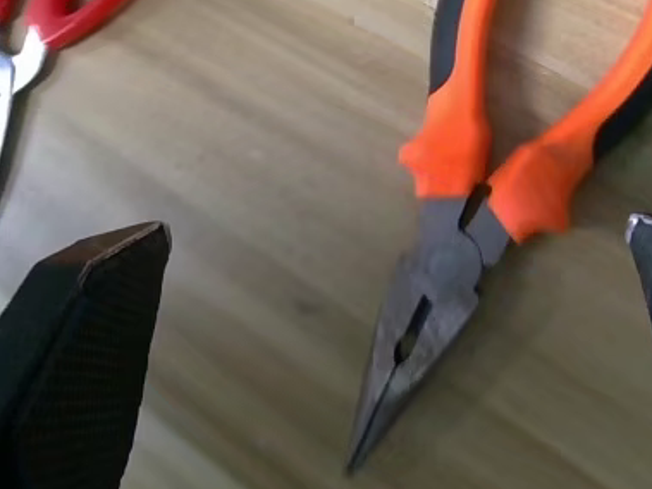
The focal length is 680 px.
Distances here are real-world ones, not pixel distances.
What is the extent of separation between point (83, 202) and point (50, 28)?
2.04 inches

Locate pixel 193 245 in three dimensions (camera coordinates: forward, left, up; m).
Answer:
(0.187, 0.036, 0.000)

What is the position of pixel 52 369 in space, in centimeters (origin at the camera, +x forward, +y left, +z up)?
(6.5, 2.6, -1.2)

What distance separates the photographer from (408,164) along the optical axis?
0.522ft

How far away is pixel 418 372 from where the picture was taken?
0.16 m

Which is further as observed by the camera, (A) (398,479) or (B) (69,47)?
(B) (69,47)

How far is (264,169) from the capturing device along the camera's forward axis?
18.1 centimetres

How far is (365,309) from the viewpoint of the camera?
0.565 feet

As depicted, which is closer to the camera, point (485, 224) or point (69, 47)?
point (485, 224)

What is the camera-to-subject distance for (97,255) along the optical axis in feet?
0.26

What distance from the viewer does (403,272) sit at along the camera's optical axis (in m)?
0.16

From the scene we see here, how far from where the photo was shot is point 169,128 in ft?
0.62

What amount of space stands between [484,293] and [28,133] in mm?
141

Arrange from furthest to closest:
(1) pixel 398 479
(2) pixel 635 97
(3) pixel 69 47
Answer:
(3) pixel 69 47
(1) pixel 398 479
(2) pixel 635 97

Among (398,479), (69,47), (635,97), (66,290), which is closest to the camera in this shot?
(66,290)

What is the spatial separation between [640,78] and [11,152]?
175 millimetres

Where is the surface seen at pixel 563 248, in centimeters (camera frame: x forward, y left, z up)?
(15.7, -5.5, -0.1)

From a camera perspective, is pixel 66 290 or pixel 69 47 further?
pixel 69 47

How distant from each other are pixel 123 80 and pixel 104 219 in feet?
0.13

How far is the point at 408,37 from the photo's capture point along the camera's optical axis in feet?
0.56

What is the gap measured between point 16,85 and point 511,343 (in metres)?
0.16

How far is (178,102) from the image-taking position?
189 millimetres
